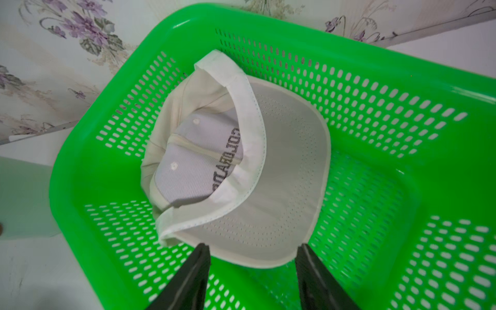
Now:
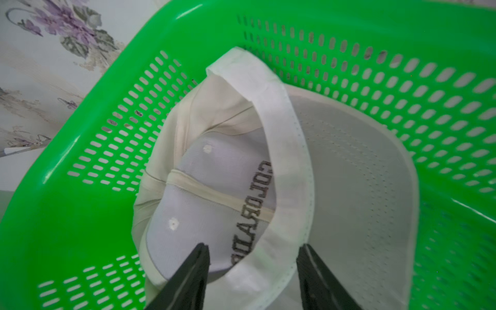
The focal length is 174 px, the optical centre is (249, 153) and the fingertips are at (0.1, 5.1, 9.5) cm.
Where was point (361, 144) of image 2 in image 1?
[295, 114]
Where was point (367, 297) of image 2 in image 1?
[297, 205]
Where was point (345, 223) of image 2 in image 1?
[285, 163]
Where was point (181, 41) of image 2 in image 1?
[176, 44]
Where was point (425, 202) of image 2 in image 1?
[337, 151]
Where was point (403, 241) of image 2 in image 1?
[320, 173]
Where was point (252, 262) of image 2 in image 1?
[225, 185]
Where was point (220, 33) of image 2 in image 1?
[204, 39]
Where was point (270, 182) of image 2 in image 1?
[239, 141]
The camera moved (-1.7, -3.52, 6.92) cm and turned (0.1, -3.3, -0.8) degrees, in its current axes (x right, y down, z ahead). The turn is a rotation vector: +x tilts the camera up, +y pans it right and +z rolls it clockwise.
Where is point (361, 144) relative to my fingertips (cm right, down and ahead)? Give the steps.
Same point in image 1: (295, 114)
Lens distortion: small
Corrected for the turn = (295, 114) rotated by (-0.1, 3.3, 0.8) degrees = (306, 114)
Shift in x = 306 - 361 = -55 px
Pixels from centre = 306 - 249 = 57 px
Depth = (focal length · move right - pixels from centre · move ahead) / shift = (174 · (-1.7) - 57 · 6.92) / (-55) = (-295.8 - 394.44) / (-55) = -690.24 / (-55) = 12.5 cm
Right of the camera = (x - centre x) · depth / focal length = (361 - 249) · 12.5 / 174 = 8.0 cm
Down from the camera = (y - centre y) · depth / focal length = (144 - 153) · 12.5 / 174 = -0.6 cm
From the fingertips = (right, down, depth) - fingertips = (8.0, -0.6, 12.5) - (0.1, 5.1, 9.5) = (7.9, -5.7, 3.0) cm
Would the fingertips close on that exact spot? no
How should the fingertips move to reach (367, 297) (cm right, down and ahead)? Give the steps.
Same point in image 1: (297, 205)
Lens distortion: small
Corrected for the turn = (297, 205) rotated by (-0.1, 3.3, 0.8) degrees = (307, 207)
Shift in y = 207 - 297 = -90 px
Pixels from centre = 207 - 153 = 54 px
Depth = (focal length · move down - pixels from centre · move ahead) / shift = (174 · (-3.52) - 54 · 6.92) / (-90) = (-612.48 - 373.68) / (-90) = -986.16 / (-90) = 11.0 cm
Right of the camera ≈ 7.5 cm
Down from the camera ≈ 8.5 cm
From the fingertips = (right, down, depth) - fingertips = (7.5, 8.5, 11.0) - (0.1, 5.1, 9.5) = (7.4, 3.4, 1.5) cm
Would the fingertips close on that exact spot? no
